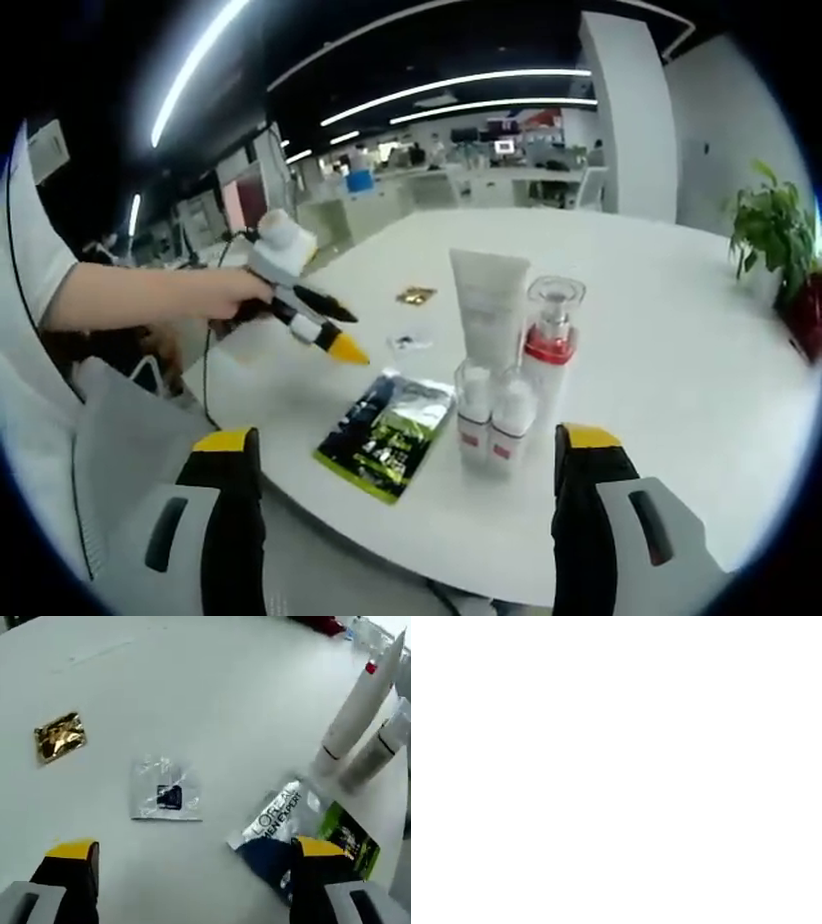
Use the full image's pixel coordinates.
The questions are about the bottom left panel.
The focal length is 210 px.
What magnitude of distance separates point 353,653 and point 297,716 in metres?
0.700

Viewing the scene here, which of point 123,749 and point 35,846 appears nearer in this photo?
point 35,846

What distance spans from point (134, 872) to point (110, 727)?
0.158 meters

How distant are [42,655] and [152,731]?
350mm

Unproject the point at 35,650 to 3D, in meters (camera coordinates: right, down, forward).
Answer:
(-0.391, -0.262, 0.308)

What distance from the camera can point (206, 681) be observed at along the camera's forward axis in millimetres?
293

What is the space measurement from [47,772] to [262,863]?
0.223 m

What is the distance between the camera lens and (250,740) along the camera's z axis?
9.45 inches

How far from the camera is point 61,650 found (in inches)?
12.22

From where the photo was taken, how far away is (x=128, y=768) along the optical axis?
196 millimetres

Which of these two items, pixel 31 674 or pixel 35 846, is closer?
pixel 35 846

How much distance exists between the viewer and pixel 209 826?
0.178m

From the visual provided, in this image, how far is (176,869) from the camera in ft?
0.506

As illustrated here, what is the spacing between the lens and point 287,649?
437 mm

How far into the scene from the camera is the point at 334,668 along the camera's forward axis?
1.436 ft

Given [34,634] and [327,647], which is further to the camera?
[327,647]

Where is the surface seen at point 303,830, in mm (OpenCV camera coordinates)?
(94, 60, 182)

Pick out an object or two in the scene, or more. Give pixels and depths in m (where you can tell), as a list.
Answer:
- tube [357,705]: 0.152 m
- white round table [167,655]: 0.326 m
- gold sachet [59,737]: 0.200 m
- small clear sachet [165,790]
